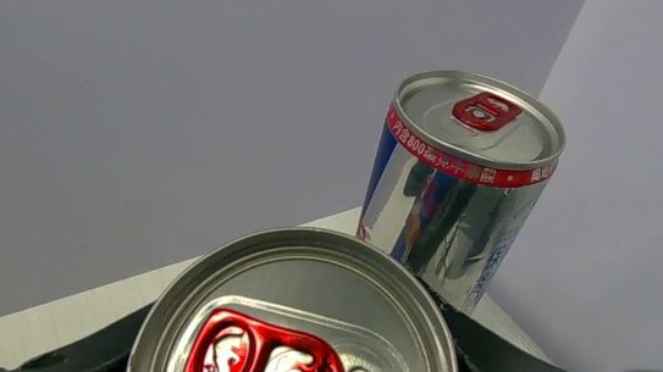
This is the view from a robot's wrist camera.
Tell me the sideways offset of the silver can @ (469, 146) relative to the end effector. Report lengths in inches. right 1.7
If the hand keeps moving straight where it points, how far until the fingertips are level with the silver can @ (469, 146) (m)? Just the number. 0.016
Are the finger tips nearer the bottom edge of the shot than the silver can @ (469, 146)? yes
